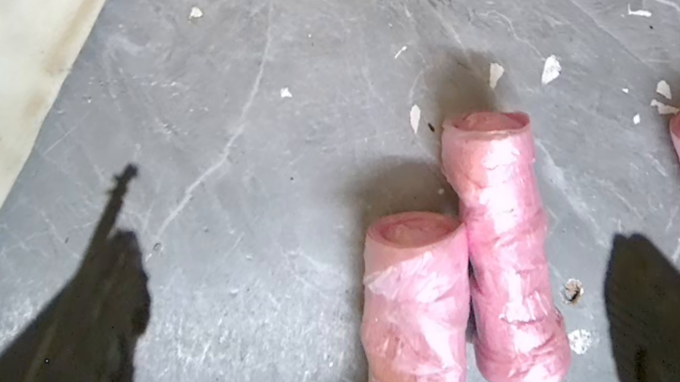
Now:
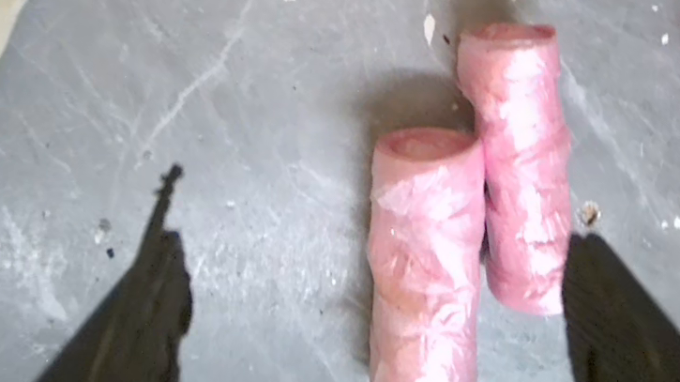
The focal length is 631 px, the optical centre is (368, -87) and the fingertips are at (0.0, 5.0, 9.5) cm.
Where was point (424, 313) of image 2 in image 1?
out of view
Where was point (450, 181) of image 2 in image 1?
[435, 265]
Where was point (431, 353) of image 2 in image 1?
out of view
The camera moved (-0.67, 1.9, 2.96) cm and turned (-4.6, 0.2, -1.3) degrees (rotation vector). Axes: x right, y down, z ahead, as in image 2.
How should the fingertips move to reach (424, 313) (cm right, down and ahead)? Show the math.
In image 1: out of view, so can't triangulate
Depth by eye ≈ 22.6 cm
Right of the camera ≈ 2.0 cm
Down from the camera ≈ 13.4 cm
Offset = (right, down, depth) - fingertips = (2.0, 13.4, 22.6) - (0.0, 5.0, 9.5) = (2.0, 8.4, 13.1) cm
Between the fingers? no
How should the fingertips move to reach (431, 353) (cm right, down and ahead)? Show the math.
In image 1: out of view, so can't triangulate
Depth by eye ≈ 22.6 cm
Right of the camera ≈ 2.3 cm
Down from the camera ≈ 14.8 cm
Offset = (right, down, depth) - fingertips = (2.3, 14.8, 22.6) - (0.0, 5.0, 9.5) = (2.3, 9.8, 13.1) cm
Between the fingers? no
